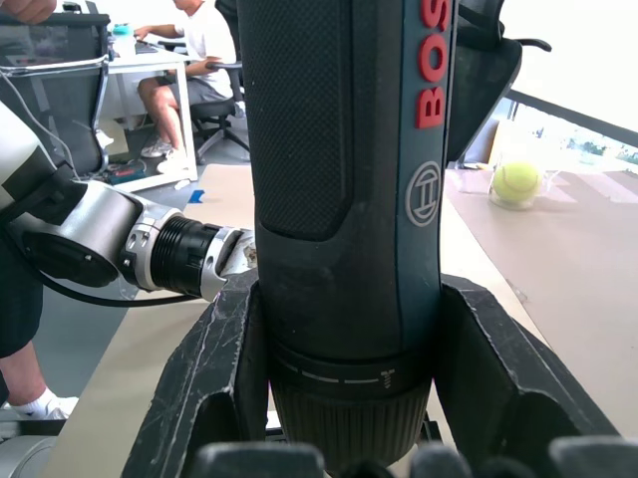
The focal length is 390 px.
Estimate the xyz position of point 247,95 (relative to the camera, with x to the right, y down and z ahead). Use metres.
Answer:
(-0.013, -0.024, 0.067)

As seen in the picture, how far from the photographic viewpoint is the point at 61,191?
0.907 feet

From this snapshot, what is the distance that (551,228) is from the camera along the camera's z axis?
541 mm

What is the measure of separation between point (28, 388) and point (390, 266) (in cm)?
114.7

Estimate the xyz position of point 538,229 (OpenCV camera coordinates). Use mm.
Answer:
(298, -4, 537)

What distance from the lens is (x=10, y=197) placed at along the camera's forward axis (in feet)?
0.849

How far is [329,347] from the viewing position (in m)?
0.074

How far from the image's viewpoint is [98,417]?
271 mm

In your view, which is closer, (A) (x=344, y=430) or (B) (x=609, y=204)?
(A) (x=344, y=430)

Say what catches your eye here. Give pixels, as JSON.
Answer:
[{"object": "person", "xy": [196, 55]}]

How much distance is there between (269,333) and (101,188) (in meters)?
0.267

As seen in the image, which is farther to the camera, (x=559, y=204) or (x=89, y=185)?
(x=559, y=204)

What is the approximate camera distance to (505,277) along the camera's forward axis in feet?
1.444

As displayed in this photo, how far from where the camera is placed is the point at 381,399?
3.02 inches

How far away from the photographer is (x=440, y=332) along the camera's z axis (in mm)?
83

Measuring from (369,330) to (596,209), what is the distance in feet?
2.198

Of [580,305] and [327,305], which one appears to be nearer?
[327,305]

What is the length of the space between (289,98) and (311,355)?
47 mm
